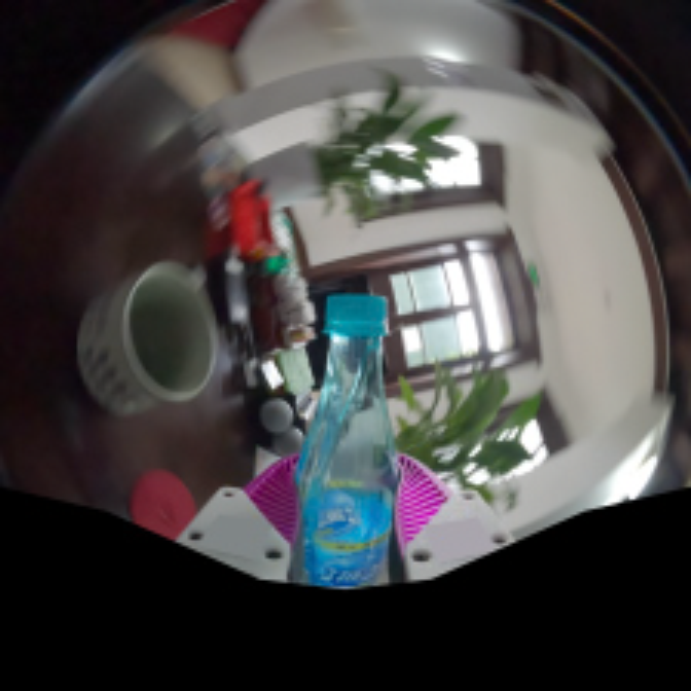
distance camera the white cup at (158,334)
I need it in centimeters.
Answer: The depth is 20.7 cm.
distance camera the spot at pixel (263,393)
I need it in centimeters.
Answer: The depth is 44.5 cm.
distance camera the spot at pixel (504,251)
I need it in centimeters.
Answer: The depth is 313.5 cm.
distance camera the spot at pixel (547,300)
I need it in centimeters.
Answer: The depth is 289.6 cm.
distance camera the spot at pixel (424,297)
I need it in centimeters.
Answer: The depth is 345.6 cm.
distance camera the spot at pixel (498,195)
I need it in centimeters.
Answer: The depth is 291.2 cm.
